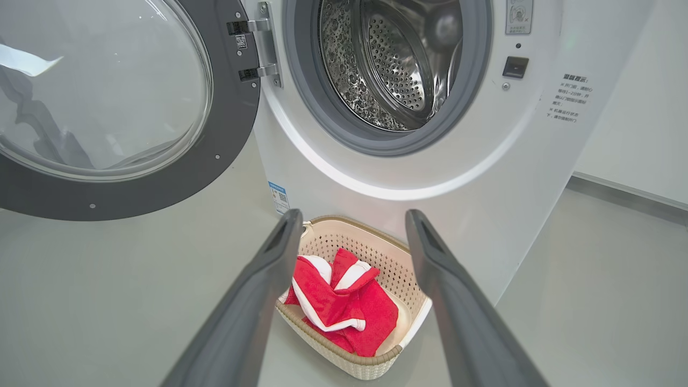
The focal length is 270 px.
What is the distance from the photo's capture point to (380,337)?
44.6 cm

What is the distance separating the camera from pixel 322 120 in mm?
473

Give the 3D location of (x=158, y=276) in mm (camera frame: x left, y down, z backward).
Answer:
(442, 146, -620)

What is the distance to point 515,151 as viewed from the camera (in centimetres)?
30.4

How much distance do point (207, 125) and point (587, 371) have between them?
0.775 metres

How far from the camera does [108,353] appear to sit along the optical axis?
472 millimetres

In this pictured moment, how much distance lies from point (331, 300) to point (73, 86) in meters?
0.470

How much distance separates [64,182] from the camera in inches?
13.39

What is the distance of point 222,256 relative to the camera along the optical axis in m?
0.668

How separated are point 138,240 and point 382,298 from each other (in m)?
0.682

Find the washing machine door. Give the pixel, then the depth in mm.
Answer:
(228, 129), 453 mm

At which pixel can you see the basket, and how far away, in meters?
(365,368), 0.372 meters

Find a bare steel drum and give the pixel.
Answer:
[398, 70]

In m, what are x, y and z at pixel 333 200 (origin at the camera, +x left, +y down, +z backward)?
(0.020, -0.030, -0.544)

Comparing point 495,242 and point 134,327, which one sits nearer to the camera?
point 495,242

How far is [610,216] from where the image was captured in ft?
2.399

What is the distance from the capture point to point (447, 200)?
0.390 meters

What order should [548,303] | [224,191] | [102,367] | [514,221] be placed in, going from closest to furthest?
[514,221] < [102,367] < [548,303] < [224,191]

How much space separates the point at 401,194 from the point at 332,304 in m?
0.222
